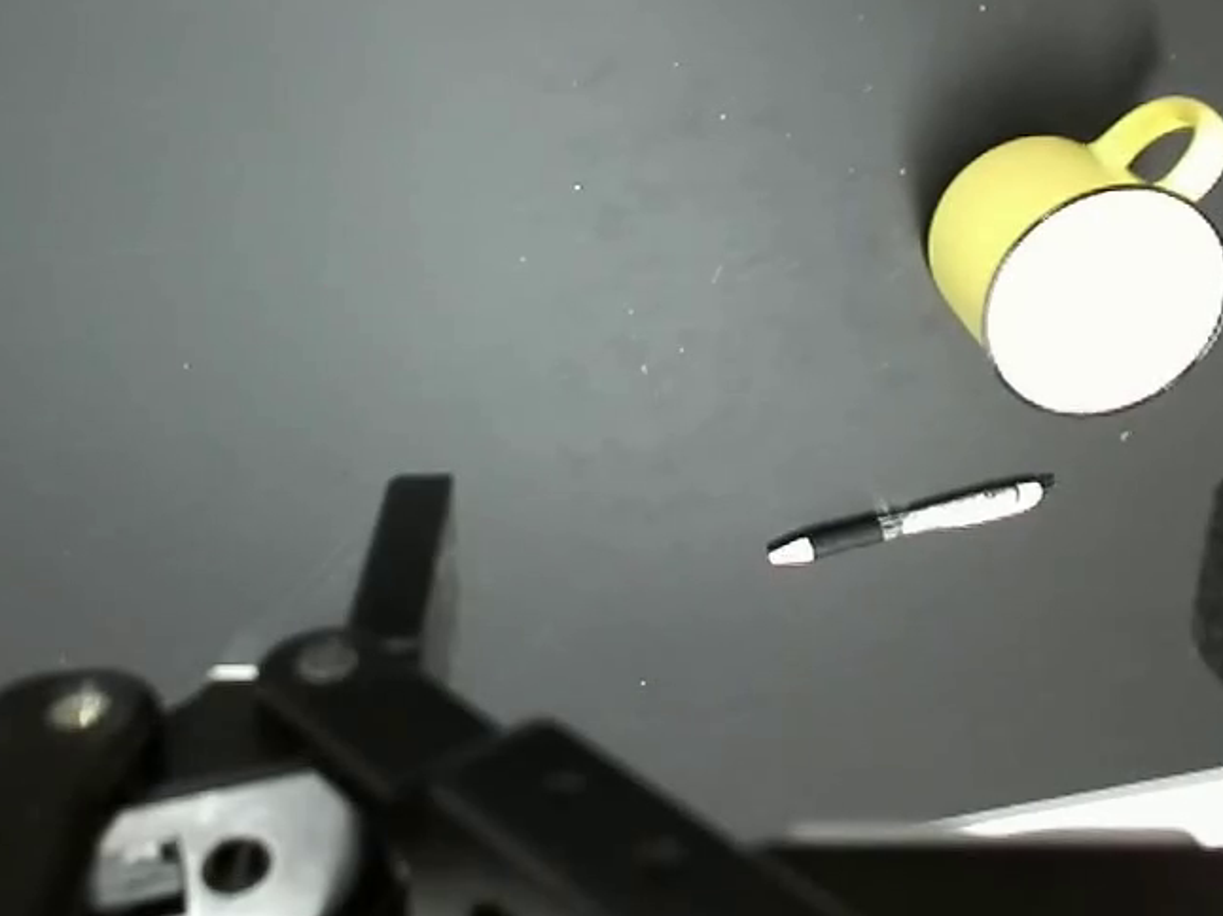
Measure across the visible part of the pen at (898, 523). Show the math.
Real size: about 13.8 cm
Edge pixels: (768, 556), (1049, 487)
Size in pixels = sqrt((1049 - 768)^2 + (556 - 487)^2) = 289 px
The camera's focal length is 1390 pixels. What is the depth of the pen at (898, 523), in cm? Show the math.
Depth = focal length * real size / size in pixels = 1390 * 13.8 / 289 = 66.4 cm
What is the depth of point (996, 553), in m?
0.680
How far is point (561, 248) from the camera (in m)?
0.587
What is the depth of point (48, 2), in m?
0.527
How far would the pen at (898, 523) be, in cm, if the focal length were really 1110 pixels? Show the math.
Depth = focal length * real size / size in pixels = 1110 * 13.8 / 289 = 53.0 cm
